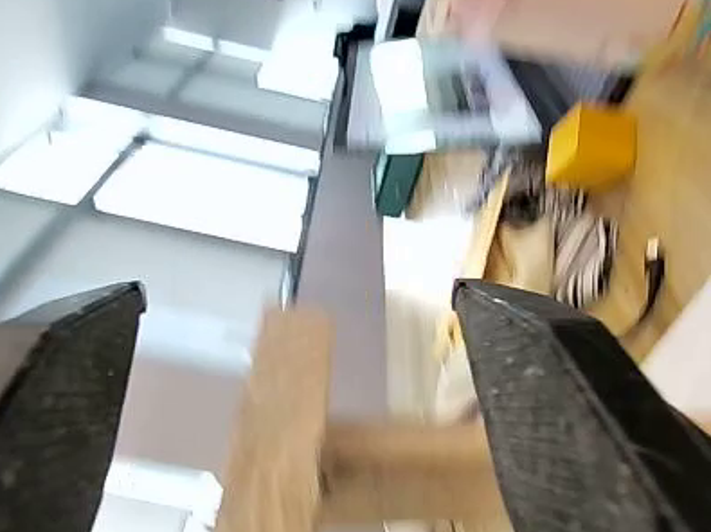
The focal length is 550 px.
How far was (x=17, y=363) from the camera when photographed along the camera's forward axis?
0.201 feet

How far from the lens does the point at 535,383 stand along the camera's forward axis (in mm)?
75

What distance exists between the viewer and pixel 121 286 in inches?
3.67

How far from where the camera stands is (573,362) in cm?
6.9

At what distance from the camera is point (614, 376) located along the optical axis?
67mm

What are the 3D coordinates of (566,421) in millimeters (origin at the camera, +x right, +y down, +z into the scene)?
(25, 19, 68)

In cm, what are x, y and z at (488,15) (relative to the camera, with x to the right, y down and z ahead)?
(7.7, -14.8, 34.1)

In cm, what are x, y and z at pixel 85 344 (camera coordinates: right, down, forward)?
(-3.8, 1.1, 7.3)

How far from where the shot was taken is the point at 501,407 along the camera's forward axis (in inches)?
3.41

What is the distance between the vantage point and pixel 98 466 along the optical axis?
7.8 cm

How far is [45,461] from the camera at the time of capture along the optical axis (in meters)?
0.064

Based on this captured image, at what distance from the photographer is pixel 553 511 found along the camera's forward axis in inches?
2.81
